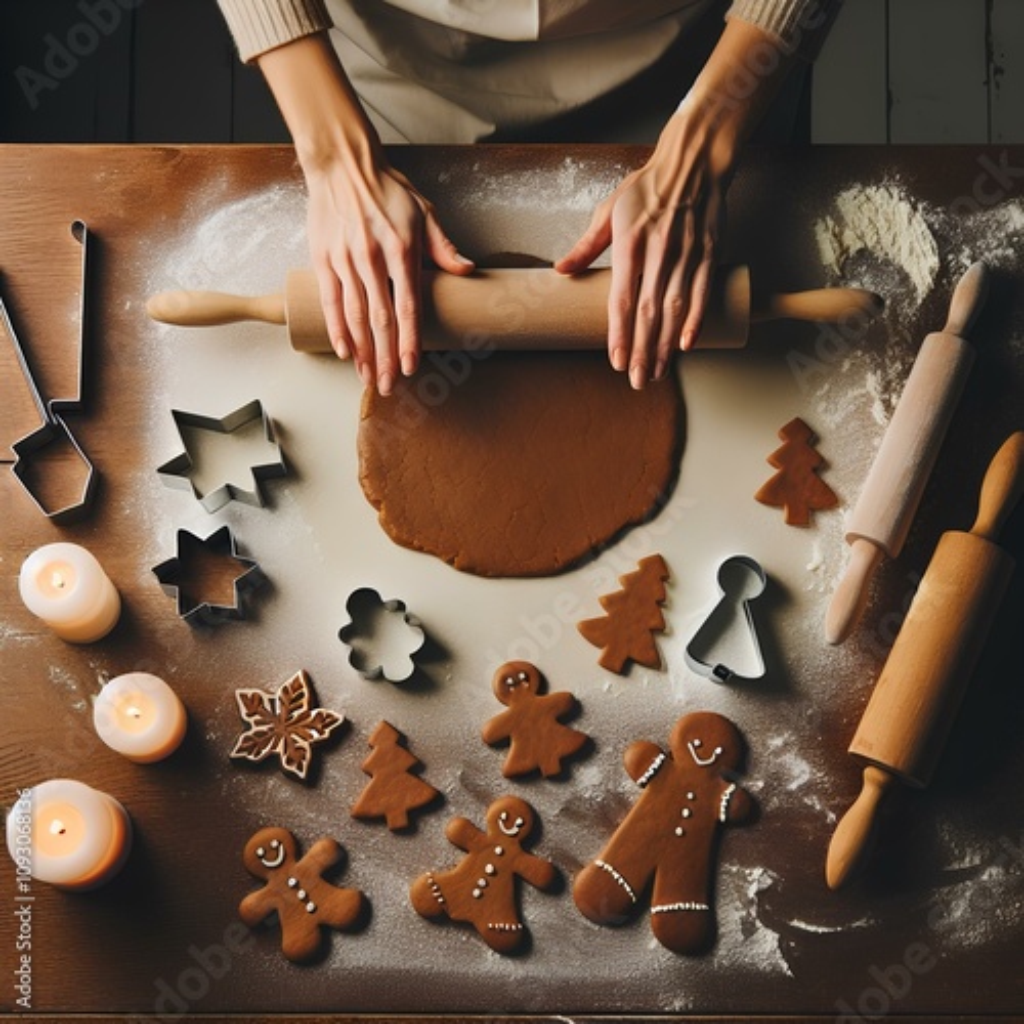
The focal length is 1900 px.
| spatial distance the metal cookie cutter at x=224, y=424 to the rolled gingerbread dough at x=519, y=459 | 18 centimeters |
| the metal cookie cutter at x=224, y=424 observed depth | 116 centimeters |
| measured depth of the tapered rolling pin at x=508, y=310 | 111 centimeters |
